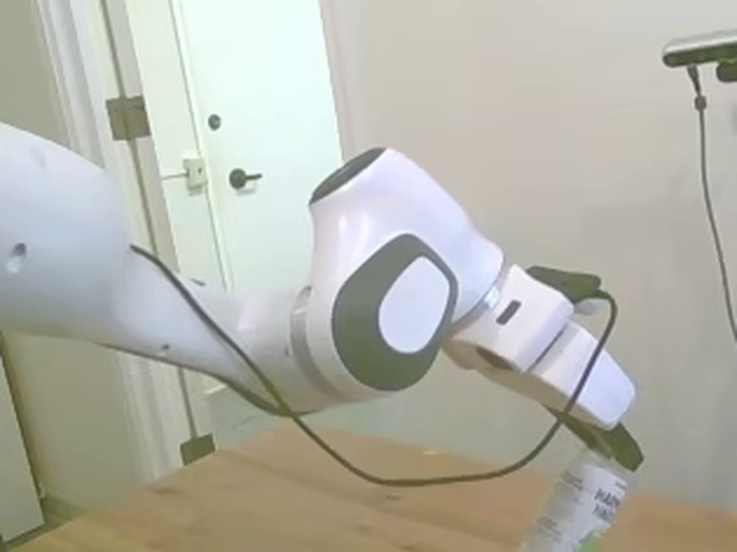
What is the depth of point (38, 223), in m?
0.456
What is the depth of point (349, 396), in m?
0.623
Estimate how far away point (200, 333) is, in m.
0.637
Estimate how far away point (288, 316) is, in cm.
62.9
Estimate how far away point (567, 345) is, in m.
0.649
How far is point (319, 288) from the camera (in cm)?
60.8
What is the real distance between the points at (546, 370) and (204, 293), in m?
0.246
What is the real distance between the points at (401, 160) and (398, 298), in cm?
11.3
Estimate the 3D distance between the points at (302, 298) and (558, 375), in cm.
18.4
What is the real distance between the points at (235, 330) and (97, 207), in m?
0.194
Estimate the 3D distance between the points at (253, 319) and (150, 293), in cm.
8.3
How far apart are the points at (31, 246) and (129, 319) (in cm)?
13.5
